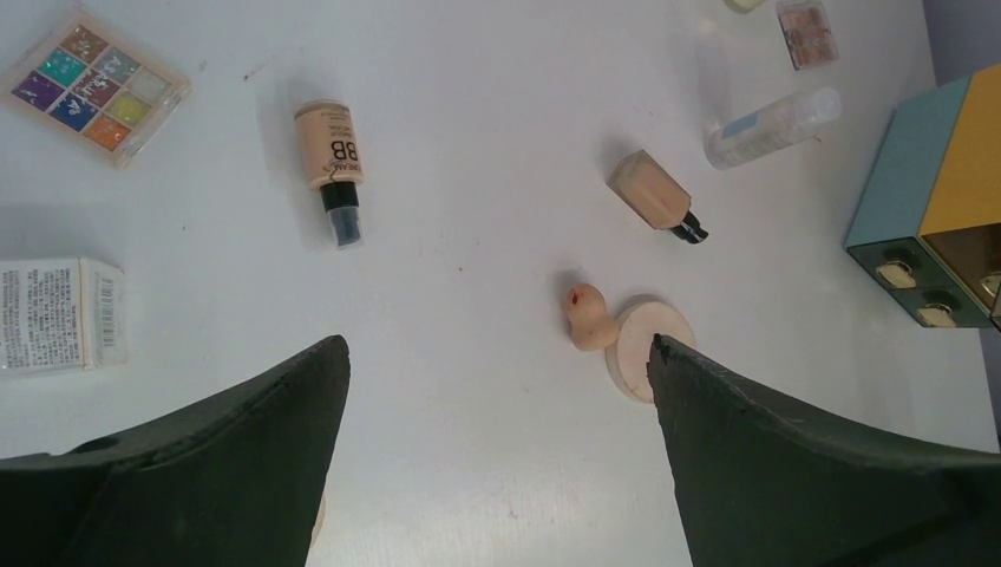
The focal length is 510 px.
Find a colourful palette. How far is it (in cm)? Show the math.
Pixel: (85, 82)
Edge pixels: (66, 131), (125, 41)
Apparent size = sqrt((125 - 66)**2 + (131 - 41)**2) = 108 px
Real size ~ 6.7 cm
Distance = focal length * real size / apparent size = 510 * 6.7 / 108 = 31.6 cm
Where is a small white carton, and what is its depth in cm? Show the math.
Pixel: (60, 294)
Edge pixels: (61, 258), (63, 369)
Apparent size = sqrt((63 - 61)**2 + (369 - 258)**2) = 111 px
Real size ~ 5.4 cm
Distance = focal length * real size / apparent size = 510 * 5.4 / 111 = 24.8 cm
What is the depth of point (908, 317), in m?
0.60
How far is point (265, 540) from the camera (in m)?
0.10
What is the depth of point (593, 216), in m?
0.44
